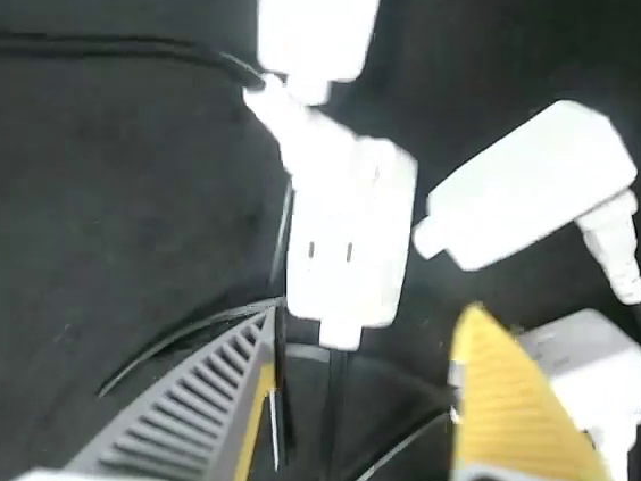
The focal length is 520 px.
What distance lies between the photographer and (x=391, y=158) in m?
0.133

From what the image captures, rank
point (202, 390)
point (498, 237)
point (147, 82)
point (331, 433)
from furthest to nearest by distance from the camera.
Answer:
point (331, 433) → point (147, 82) → point (498, 237) → point (202, 390)

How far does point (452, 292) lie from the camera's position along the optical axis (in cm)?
17.0

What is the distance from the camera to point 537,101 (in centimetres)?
15.2

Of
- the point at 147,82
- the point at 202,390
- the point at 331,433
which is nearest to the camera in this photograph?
the point at 202,390

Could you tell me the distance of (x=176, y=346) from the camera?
181 mm

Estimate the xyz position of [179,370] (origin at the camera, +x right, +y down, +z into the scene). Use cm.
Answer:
(-2.8, 2.6, 10.2)

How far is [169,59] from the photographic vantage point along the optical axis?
15.4 centimetres

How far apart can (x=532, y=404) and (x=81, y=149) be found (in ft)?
0.479

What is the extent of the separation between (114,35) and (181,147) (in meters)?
0.037

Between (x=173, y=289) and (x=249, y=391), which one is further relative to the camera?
(x=173, y=289)

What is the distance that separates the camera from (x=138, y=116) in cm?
16.0

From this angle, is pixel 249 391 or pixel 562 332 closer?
pixel 249 391

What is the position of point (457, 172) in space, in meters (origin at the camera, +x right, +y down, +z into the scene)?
(0.038, -0.019, 0.146)

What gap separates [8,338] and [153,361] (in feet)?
0.177

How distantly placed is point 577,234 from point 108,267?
0.501 feet

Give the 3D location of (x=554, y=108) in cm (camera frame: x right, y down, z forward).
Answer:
(6.2, -3.5, 13.9)

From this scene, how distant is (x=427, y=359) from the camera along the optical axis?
177 millimetres

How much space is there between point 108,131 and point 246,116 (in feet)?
0.144

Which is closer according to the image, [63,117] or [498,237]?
[498,237]

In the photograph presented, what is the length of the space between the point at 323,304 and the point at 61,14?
11.5 cm

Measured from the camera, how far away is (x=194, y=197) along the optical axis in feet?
0.544

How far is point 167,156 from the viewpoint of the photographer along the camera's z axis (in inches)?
6.40
